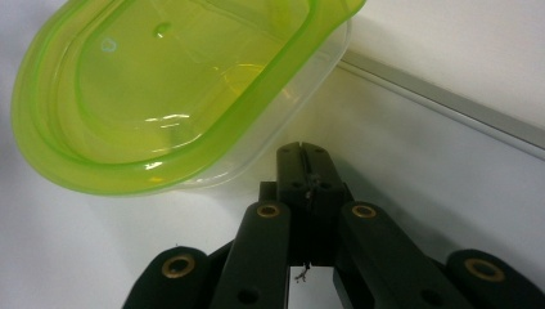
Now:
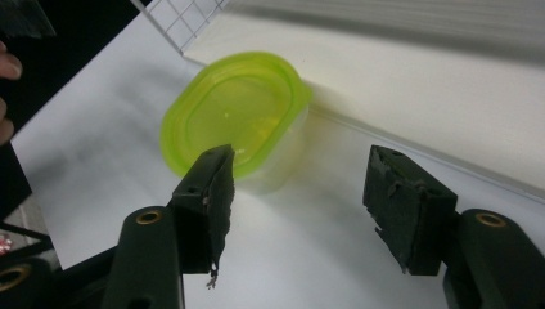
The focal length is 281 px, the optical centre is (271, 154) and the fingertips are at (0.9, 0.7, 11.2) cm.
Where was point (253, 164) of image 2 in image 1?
[208, 146]
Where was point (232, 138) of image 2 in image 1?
[170, 88]
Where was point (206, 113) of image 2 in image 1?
[127, 33]
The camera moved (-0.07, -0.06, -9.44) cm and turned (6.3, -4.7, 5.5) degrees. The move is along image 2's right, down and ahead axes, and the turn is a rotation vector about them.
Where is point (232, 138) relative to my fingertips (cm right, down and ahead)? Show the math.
In image 1: (170, 88)
Lens distortion: small
Without the rotation = (170, 88) rotated by (-6.3, 4.7, -5.5) degrees = (193, 130)
Parallax in x = 193 - 232 = -39 px
Pixels from centre = 193 - 271 = -78 px
Depth = (focal length * move right - pixels from centre * move ahead) / parallax = (281 * (-0.07) - (-78) * (-9.44)) / (-39) = (-19.67 - 736.32) / (-39) = -755.99 / (-39) = 19.4 cm
Right of the camera = (x - centre x) * depth / focal length = (232 - 271) * 19.4 / 281 = -2.7 cm
Down from the camera = (y - centre y) * depth / focal length = (138 - 154) * 19.4 / 281 = -1.1 cm
Offset = (right, down, depth) - fingertips = (-2.7, -1.1, 19.4) - (0.9, 0.7, 11.2) = (-3.6, -1.8, 8.2) cm
Would the fingertips close on that exact spot? no
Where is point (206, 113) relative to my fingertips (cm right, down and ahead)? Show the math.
In image 1: (127, 33)
Lens distortion: small
Without the rotation = (127, 33) rotated by (-6.3, 4.7, -5.5) degrees = (151, 84)
Parallax in x = 151 - 206 = -55 px
Pixels from centre = 151 - 271 = -120 px
Depth = (focal length * move right - pixels from centre * move ahead) / parallax = (281 * (-0.07) - (-120) * (-9.44)) / (-55) = (-19.67 - 1132.8) / (-55) = -1152.47 / (-55) = 21.0 cm
Right of the camera = (x - centre x) * depth / focal length = (206 - 271) * 21.0 / 281 = -4.9 cm
Down from the camera = (y - centre y) * depth / focal length = (113 - 154) * 21.0 / 281 = -3.1 cm
Offset = (right, down, depth) - fingertips = (-4.9, -3.1, 21.0) - (0.9, 0.7, 11.2) = (-5.8, -3.8, 9.8) cm
Would the fingertips close on that exact spot? no
